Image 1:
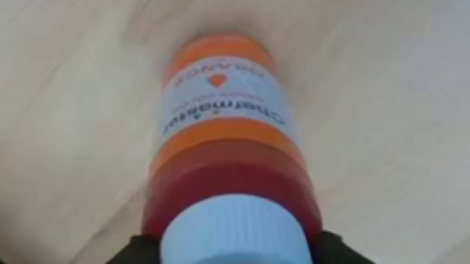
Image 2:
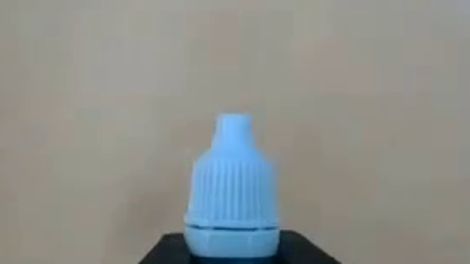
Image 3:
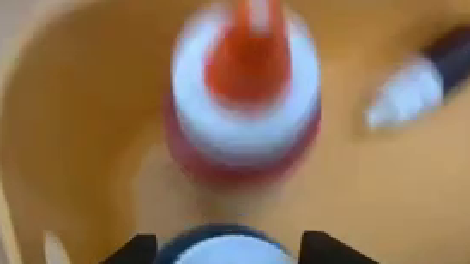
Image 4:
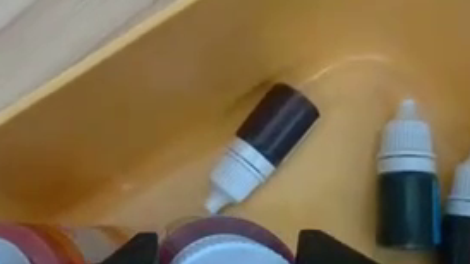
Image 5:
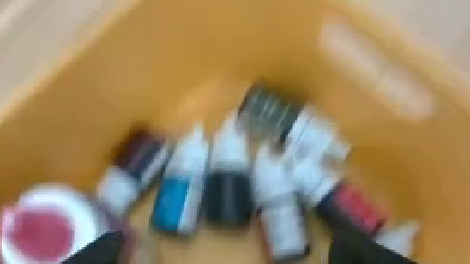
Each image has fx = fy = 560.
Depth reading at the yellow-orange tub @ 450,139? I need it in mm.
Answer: 196 millimeters.
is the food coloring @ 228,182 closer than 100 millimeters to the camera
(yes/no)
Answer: No.
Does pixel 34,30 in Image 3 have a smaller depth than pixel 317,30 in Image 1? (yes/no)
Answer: Yes.
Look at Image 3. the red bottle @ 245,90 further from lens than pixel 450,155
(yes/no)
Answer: No.
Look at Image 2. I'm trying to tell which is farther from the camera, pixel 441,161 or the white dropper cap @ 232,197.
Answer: Pixel 441,161.
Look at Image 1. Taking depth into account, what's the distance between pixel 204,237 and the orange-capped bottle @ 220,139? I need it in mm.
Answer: 24 millimeters.
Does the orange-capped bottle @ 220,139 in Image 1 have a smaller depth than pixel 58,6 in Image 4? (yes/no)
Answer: Yes.
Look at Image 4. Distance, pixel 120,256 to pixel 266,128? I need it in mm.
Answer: 103 millimeters.
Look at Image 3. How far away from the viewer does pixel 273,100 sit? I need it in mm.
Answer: 98 millimeters.
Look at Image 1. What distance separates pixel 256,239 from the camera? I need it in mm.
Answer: 88 millimeters.
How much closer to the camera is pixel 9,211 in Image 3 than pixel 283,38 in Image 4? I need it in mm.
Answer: 60 millimeters.
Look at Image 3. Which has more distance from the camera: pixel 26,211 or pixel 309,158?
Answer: Pixel 309,158.
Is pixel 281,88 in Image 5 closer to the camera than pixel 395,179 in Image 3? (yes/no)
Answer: No.
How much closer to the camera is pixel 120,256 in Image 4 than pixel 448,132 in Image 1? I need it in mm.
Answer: 89 millimeters.
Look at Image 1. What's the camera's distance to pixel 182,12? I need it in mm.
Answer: 161 millimeters.
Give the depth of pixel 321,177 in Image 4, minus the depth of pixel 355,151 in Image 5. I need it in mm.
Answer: -43 millimeters.
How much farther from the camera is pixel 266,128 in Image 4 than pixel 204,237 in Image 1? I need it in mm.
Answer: 97 millimeters.
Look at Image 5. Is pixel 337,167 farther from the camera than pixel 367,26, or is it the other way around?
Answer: Pixel 337,167.
